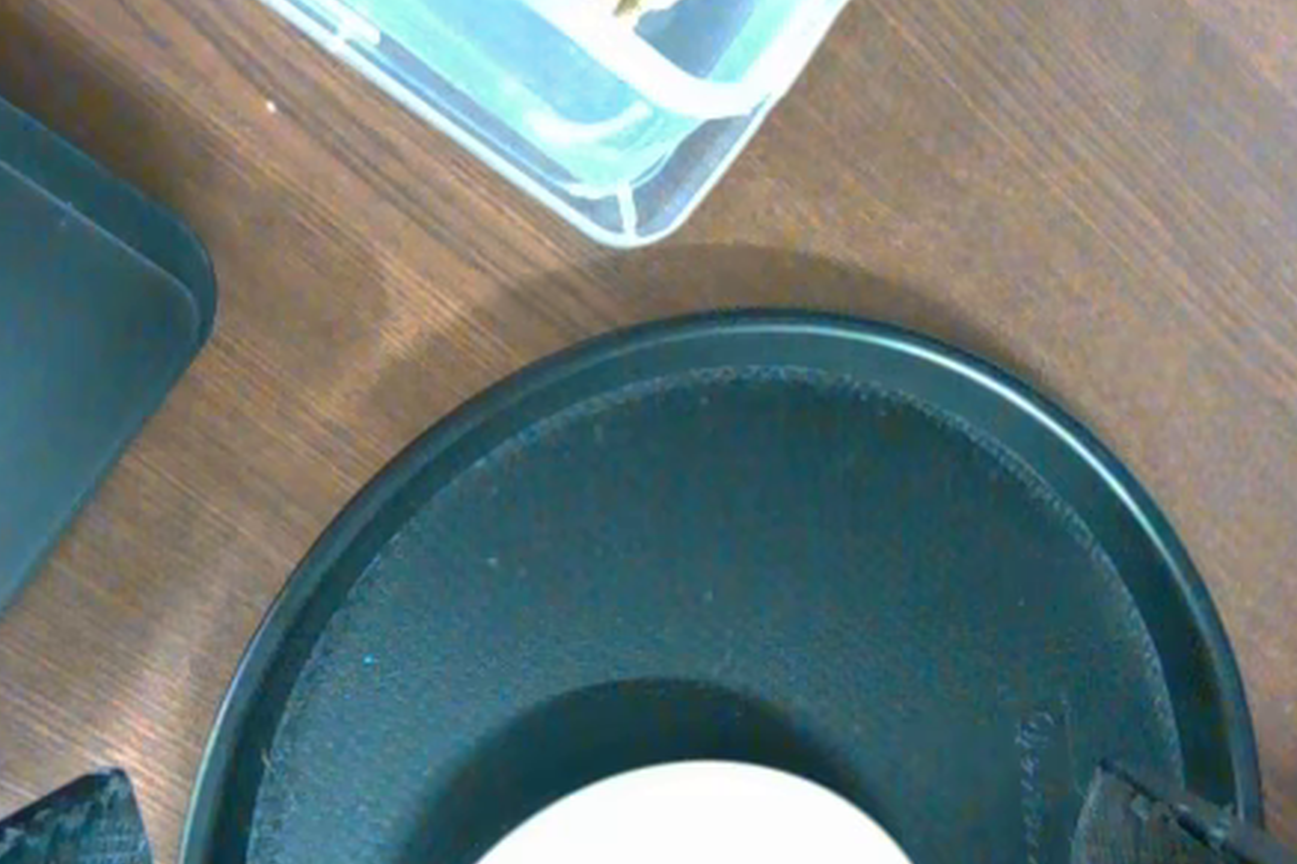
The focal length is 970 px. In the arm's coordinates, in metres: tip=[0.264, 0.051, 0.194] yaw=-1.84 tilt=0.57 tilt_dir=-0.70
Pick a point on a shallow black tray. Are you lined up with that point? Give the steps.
Shallow black tray: pixel (758, 544)
Spot straight below the gripper: (443, 625)
Gap right in the picture ≈ 0.102 m
Gap up in the picture ≈ 0.025 m
Picture right, in the arm's axes = (cos(yaw), sin(yaw)) = (cos(-1.84), sin(-1.84)) = (-0.266, -0.964)
Picture up, in the arm's axes = (-sin(yaw), cos(yaw)) = (0.964, -0.266)
Move = gap right * picture right + gap up * picture up = 0.102 * (-0.266, -0.964) + 0.025 * (0.964, -0.266) = (-0.003, -0.105) m
Goal = tip + move = (0.264, 0.051) + (-0.003, -0.105) = (0.261, -0.054) m
Length of the move = sqrt((-0.003)^2 + (-0.105)^2) = 0.105 m
Lined up (within 0.02 m)? 0.105 >= 0.02, so no
